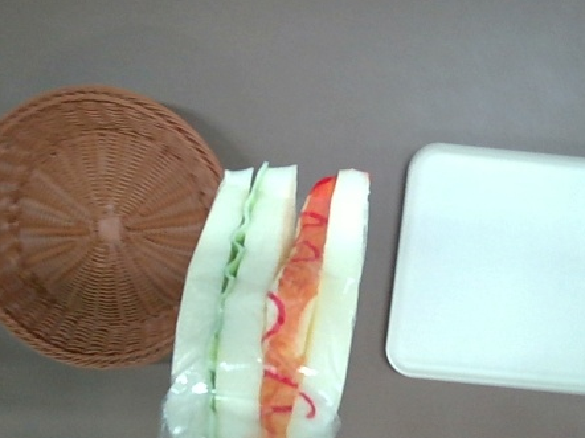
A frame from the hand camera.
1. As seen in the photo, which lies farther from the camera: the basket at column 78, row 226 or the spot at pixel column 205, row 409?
the basket at column 78, row 226
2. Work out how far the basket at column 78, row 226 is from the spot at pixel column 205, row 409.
approx. 526 millimeters
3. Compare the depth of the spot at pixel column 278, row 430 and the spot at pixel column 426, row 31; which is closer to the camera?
the spot at pixel column 278, row 430
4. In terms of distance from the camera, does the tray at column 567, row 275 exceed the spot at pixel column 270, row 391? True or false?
true
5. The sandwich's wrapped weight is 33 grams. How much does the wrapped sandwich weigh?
33 grams
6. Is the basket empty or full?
Empty
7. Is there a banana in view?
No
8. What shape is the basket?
Round
